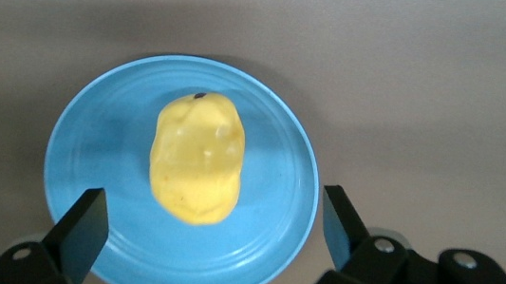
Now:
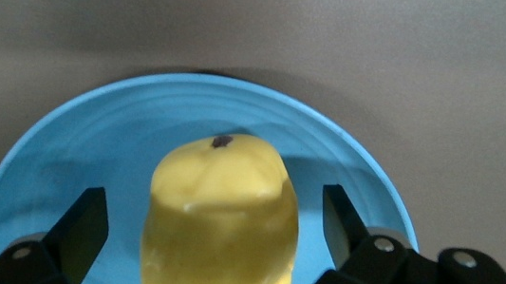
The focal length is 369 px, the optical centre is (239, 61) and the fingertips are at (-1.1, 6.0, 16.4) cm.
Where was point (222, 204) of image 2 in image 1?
[198, 127]
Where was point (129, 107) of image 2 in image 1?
[144, 77]
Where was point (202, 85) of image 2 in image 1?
[189, 63]
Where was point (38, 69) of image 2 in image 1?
[85, 53]
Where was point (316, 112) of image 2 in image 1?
[258, 82]
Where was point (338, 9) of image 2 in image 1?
[273, 20]
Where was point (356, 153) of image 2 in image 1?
[281, 107]
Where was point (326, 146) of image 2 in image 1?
[264, 103]
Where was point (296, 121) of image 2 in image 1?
[246, 87]
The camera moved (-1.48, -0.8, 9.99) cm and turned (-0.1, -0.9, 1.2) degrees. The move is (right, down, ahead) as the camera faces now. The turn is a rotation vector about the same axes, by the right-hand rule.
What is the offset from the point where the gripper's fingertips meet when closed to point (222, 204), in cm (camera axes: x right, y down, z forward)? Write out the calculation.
Same point in image 1: (198, 127)
Lens distortion: small
Corrected for the turn = (198, 127) rotated by (0.1, 0.9, -1.2) degrees = (205, 127)
Parallax in y = 127 - 204 = -77 px
Pixels from centre = 127 - 61 = 66 px
Depth = (focal length × move down - pixels from centre × move ahead) / parallax = (369 × (-0.8) - 66 × 9.99) / (-77) = (-295.2 - 659.34) / (-77) = -954.54 / (-77) = 12.4 cm
Right of the camera = (x - centre x) × depth / focal length = (222 - 239) × 12.4 / 369 = -0.6 cm
Down from the camera = (y - centre y) × depth / focal length = (204 - 61) × 12.4 / 369 = 4.8 cm
From the fingertips = (right, down, depth) - fingertips = (-0.6, 4.8, 12.4) - (-1.1, 6.0, 16.4) = (0.5, -1.2, -4.0) cm
Between the fingers? maybe
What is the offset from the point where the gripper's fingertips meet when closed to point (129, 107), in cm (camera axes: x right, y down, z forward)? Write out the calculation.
Same point in image 1: (144, 77)
Lens distortion: small
Corrected for the turn = (144, 77) rotated by (0.1, 0.9, -1.2) degrees = (151, 78)
Parallax in y = 78 - 107 = -29 px
Pixels from centre = 78 - 61 = 17 px
Depth = (focal length × move down - pixels from centre × move ahead) / parallax = (369 × (-0.8) - 17 × 9.99) / (-29) = (-295.2 - 169.83) / (-29) = -465.03 / (-29) = 16.0 cm
Right of the camera = (x - centre x) × depth / focal length = (129 - 239) × 16.0 / 369 = -4.8 cm
Down from the camera = (y - centre y) × depth / focal length = (107 - 61) × 16.0 / 369 = 2.0 cm
From the fingertips = (right, down, depth) - fingertips = (-4.8, 2.0, 16.0) - (-1.1, 6.0, 16.4) = (-3.7, -4.0, -0.4) cm
Between the fingers? no
